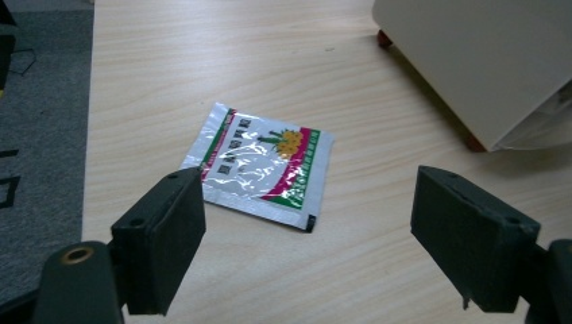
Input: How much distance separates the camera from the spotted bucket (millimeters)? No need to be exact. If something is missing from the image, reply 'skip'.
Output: skip
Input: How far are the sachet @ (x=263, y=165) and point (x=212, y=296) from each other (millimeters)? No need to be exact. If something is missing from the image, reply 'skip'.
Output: 75 mm
